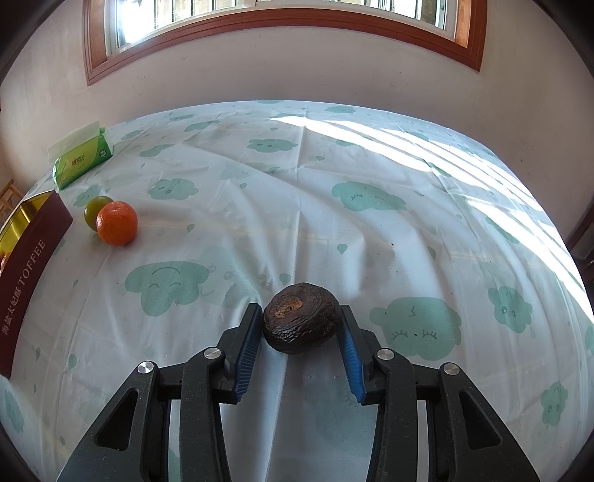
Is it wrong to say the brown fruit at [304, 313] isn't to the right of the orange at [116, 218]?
yes
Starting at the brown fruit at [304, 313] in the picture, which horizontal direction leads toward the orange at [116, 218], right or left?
left
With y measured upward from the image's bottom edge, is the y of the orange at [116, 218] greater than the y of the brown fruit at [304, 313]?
yes
